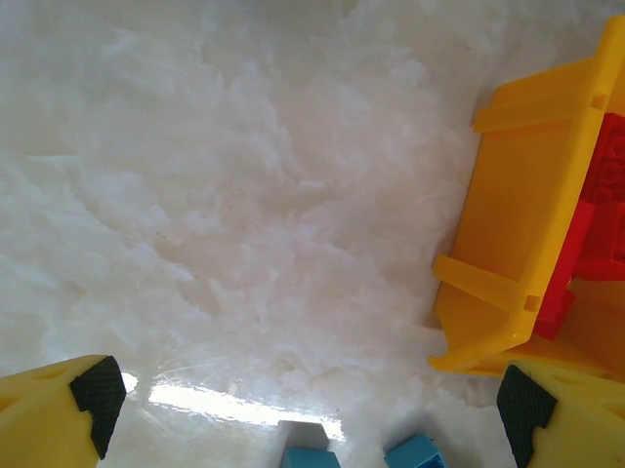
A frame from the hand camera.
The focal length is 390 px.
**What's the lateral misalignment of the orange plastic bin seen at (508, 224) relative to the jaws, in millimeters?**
It comes to 100 millimeters right.

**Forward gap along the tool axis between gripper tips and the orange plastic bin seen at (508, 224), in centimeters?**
10.7 centimeters from the fingertips.

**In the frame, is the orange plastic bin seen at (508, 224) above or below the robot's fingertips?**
In the frame, the orange plastic bin seen at (508, 224) is above the robot's fingertips.

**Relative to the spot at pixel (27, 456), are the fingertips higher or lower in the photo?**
The fingertips are higher in the photo.

